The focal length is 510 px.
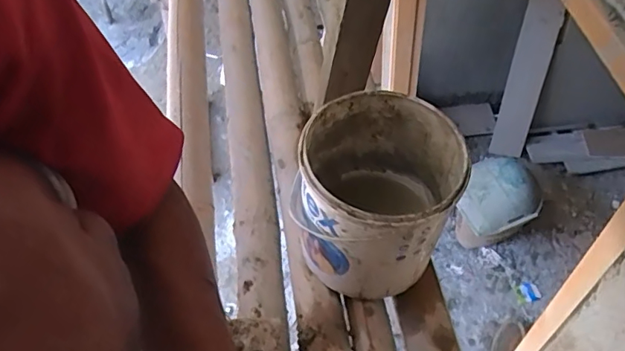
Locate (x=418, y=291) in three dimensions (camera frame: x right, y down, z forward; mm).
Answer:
(138, 151, 667)

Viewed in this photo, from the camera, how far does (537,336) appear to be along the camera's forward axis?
3.198ft

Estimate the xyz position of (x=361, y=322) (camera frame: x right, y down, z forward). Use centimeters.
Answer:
(6.1, 18.4, 64.2)

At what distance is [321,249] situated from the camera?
61.0 cm

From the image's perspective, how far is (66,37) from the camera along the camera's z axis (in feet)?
0.83

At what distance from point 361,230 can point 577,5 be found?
440mm

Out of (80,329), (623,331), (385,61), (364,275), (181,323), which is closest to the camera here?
(80,329)

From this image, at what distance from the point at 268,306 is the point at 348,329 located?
0.11m

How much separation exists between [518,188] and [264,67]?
206.0 centimetres

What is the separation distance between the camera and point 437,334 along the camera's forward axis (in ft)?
2.06

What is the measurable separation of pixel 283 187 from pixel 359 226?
0.27 m

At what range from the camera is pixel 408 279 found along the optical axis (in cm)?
63.2

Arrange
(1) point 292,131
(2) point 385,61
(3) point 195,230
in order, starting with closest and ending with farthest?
(3) point 195,230
(1) point 292,131
(2) point 385,61

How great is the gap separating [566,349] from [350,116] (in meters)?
0.55

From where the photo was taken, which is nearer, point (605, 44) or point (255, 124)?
point (605, 44)

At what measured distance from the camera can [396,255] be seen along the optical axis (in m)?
0.56

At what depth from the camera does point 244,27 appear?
1067 mm

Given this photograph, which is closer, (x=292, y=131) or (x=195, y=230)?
(x=195, y=230)

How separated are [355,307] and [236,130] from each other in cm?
39.5

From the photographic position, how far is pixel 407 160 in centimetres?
68.1

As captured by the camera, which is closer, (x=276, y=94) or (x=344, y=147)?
(x=344, y=147)

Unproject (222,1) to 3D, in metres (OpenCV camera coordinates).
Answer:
(-0.202, -0.392, 1.153)

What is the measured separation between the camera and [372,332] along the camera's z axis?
0.64m
